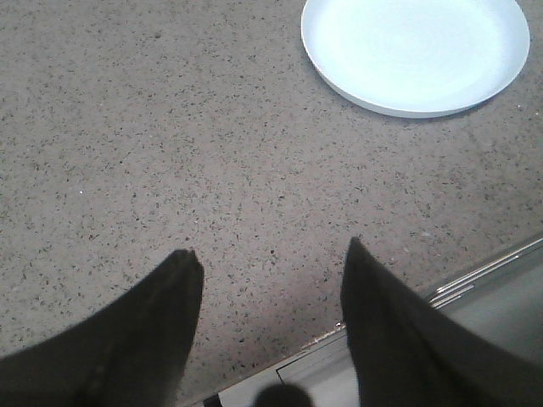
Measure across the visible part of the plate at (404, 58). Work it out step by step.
Real size ≈ 16.5 cm
Opposite edges: (310, 58), (526, 58)
Size in pixels = 526 − 310 = 216 px
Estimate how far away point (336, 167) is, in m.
0.31
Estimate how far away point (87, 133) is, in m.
0.34
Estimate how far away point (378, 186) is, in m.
0.30
